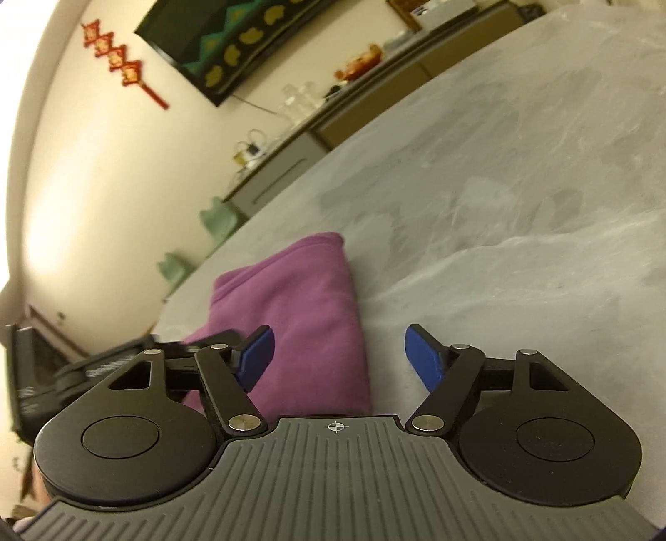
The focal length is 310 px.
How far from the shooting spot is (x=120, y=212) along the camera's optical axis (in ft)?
6.128

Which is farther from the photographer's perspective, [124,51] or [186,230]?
[186,230]

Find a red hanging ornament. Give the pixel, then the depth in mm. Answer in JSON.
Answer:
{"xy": [120, 62], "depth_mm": 1199}

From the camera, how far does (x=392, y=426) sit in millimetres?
59

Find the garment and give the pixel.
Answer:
(291,316)

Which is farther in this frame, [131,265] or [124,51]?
[131,265]

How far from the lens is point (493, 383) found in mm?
78

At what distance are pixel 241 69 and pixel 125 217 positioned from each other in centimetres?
141.9

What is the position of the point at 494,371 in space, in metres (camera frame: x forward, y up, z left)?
(0.079, -0.030, -0.045)

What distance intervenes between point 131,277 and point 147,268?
0.262 meters

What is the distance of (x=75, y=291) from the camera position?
7.967 ft

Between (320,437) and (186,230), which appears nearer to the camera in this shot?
(320,437)

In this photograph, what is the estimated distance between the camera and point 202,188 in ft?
5.801

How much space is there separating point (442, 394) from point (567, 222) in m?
0.148

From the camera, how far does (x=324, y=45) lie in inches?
49.09

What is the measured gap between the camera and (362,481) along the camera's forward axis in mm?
45

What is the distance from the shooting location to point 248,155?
5.041ft

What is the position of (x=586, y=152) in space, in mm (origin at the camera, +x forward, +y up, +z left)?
(158, 84, -179)

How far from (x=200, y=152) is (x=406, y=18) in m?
1.352
